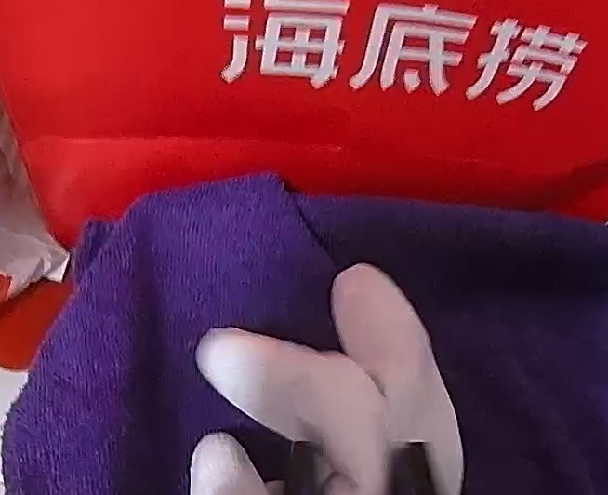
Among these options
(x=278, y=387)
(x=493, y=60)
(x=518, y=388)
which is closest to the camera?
(x=278, y=387)

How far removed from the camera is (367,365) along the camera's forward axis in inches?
5.26

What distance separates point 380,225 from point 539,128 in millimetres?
59

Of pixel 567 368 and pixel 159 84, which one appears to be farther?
pixel 567 368

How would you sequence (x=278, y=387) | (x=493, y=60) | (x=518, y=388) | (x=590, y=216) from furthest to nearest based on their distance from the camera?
(x=590, y=216) > (x=518, y=388) > (x=493, y=60) > (x=278, y=387)

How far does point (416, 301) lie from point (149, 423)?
0.097 metres

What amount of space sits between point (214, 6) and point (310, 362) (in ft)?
0.284

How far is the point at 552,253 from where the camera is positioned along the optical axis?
188 mm

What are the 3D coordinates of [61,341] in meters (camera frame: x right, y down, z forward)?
(-0.064, 0.023, 0.140)

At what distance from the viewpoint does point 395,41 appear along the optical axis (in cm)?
13.8

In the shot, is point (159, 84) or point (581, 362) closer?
point (159, 84)

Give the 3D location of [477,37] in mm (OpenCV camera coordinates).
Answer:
(43, -55, 137)

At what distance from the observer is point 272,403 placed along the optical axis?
121mm

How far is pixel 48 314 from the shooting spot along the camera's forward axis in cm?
18.3

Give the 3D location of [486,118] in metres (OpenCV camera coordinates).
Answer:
(0.053, -0.039, 0.160)

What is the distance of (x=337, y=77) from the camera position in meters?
0.148

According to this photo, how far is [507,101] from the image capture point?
155 millimetres

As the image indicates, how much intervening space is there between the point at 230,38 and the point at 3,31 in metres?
0.060

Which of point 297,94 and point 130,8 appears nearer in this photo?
point 130,8

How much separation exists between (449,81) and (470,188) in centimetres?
4.7

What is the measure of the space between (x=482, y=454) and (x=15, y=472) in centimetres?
13.6

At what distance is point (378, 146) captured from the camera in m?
0.169

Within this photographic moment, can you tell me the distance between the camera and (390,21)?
0.133 metres
